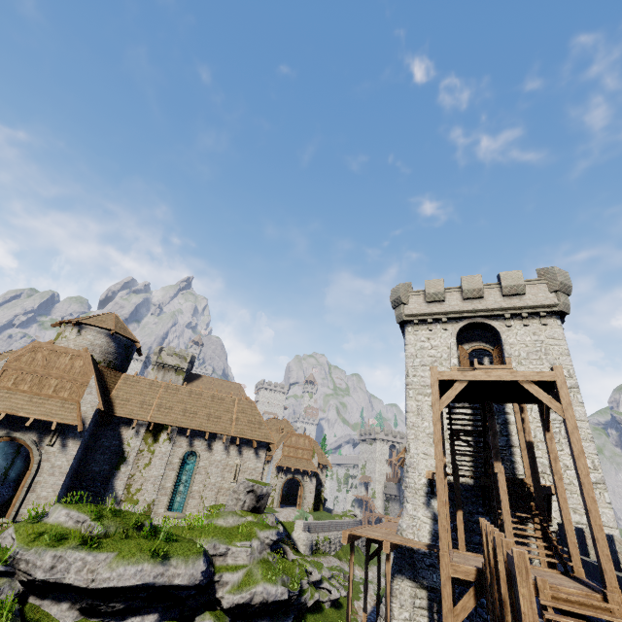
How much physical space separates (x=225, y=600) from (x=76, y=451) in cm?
1143

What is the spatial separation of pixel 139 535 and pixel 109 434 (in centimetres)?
948

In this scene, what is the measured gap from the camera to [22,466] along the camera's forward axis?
24766 millimetres

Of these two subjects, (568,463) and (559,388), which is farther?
(568,463)

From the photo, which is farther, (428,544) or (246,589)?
(428,544)

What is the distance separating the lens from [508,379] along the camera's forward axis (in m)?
10.8

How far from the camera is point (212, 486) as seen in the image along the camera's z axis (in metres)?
22.1

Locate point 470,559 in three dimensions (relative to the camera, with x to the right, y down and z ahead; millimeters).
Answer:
(5357, 8321, 10422)

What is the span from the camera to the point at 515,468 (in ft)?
57.4

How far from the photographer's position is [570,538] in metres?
10.5

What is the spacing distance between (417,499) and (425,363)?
8.49 metres

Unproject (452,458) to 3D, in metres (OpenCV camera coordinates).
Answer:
(6.73, 7.01, 14.80)

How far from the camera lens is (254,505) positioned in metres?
20.0

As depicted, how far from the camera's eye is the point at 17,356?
18.6 metres

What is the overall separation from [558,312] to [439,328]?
7.25m

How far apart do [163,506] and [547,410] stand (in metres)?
22.8

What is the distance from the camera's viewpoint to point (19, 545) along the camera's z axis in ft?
38.4

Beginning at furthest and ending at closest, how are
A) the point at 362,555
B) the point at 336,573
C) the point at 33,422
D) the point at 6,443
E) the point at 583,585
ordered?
the point at 362,555 → the point at 336,573 → the point at 6,443 → the point at 33,422 → the point at 583,585

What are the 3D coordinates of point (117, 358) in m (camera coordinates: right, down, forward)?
(-15.11, 3.67, 24.23)

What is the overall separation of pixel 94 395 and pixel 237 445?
1014cm

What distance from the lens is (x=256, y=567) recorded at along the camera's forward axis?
641 inches

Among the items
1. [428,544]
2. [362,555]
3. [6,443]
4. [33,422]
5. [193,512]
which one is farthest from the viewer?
[362,555]

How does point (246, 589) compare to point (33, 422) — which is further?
point (33, 422)
